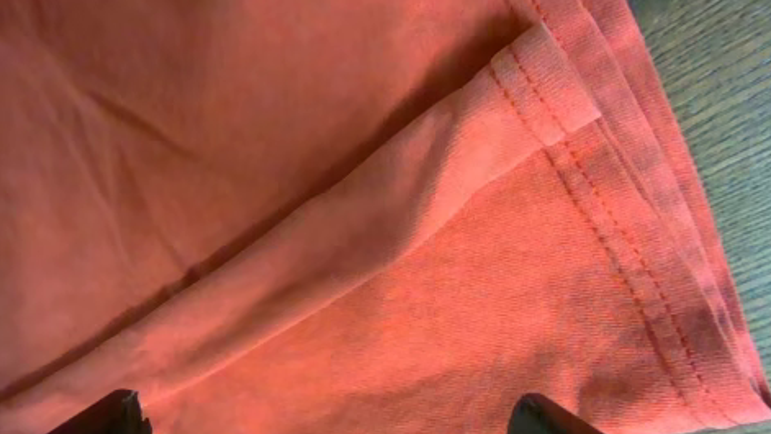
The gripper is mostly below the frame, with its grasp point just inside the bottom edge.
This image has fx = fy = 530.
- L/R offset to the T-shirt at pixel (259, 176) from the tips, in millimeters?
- Around 22 mm left.
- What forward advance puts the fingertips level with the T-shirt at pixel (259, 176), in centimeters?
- Looks like 9.4 cm.
